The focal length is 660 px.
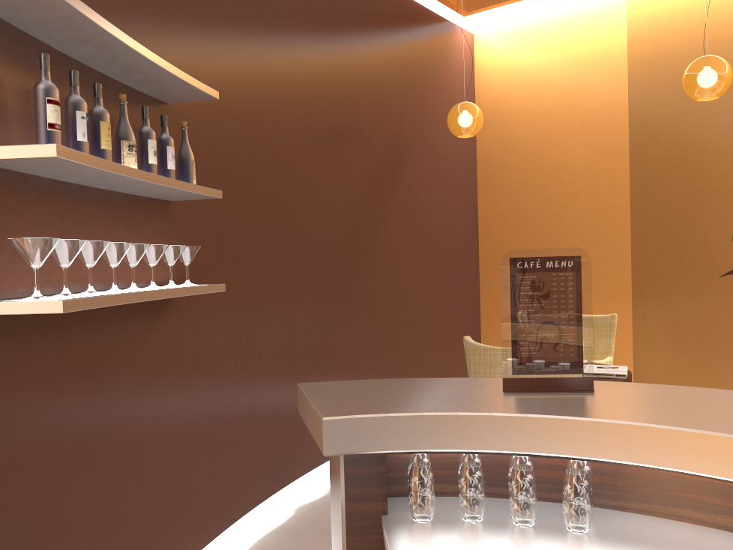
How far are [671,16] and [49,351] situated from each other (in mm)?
5658

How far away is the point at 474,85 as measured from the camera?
6855 mm

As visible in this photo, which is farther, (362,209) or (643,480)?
(362,209)

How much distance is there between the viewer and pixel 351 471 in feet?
5.74

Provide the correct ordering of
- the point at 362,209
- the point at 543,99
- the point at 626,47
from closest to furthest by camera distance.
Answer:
the point at 362,209 → the point at 626,47 → the point at 543,99

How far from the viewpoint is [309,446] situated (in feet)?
14.6

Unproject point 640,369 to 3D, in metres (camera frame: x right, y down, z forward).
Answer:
(2.46, 0.85, 5.96)

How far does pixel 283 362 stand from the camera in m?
4.15

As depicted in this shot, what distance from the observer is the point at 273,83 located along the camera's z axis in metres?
4.10

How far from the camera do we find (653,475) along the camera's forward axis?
5.54 ft

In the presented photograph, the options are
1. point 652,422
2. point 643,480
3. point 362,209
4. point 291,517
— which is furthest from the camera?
point 362,209

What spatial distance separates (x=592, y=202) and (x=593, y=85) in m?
1.08

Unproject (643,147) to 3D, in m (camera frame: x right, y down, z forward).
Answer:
(2.45, -1.13, 5.89)

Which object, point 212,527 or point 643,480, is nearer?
point 643,480

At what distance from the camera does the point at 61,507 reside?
221 centimetres

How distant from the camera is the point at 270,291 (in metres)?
4.02

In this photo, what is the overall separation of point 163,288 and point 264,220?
151cm

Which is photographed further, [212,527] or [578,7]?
[578,7]

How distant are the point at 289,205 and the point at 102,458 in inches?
85.4

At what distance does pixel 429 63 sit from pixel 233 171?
10.3ft

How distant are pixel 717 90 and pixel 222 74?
10.2 feet

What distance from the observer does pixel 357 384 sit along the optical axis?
2.13m

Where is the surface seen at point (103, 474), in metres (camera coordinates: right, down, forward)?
(-0.98, 0.75, 2.48)
